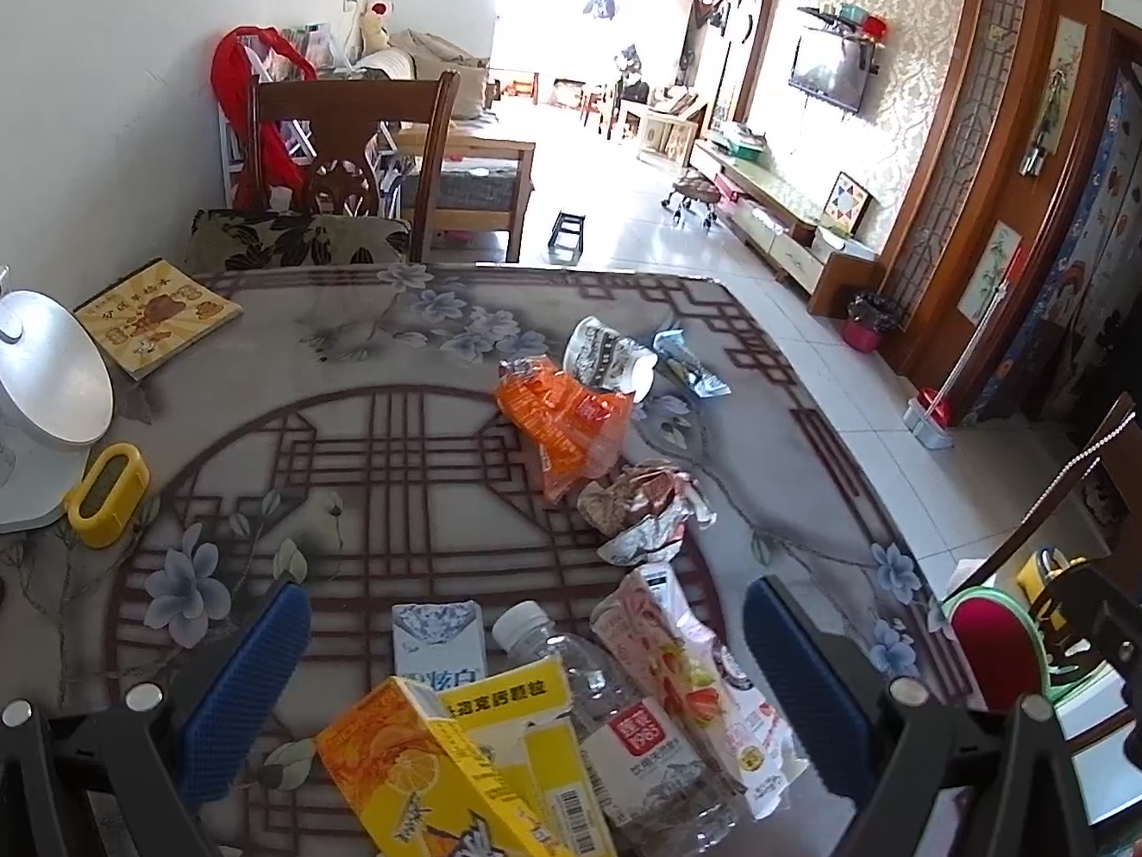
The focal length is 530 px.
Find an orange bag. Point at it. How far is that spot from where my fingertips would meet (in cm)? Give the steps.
Where the fingertips would meet: at (526, 570), depth ≈ 13.1 cm
Orange bag: at (576, 425), depth ≈ 42.3 cm
Ahead = object depth - fingertip depth = 42.3 - 13.1 = 29.2 cm
Right of the fingertips ≈ 4.0 cm
Down from the fingertips ≈ -4.0 cm
Total distance = √(ahead² + right² + down²) = √(29.2² + 4.0² + (-4.0)²) = 29.7 cm
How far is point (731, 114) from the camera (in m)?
3.407
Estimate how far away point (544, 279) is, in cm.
65.9
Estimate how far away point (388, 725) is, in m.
0.197
